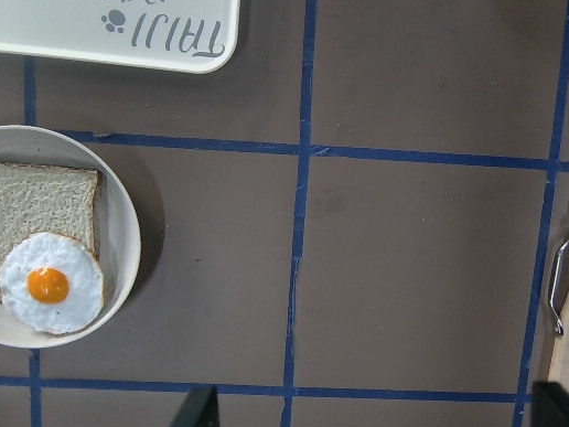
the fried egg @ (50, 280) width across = 3.6 inches.
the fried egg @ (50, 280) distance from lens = 17.6 inches.
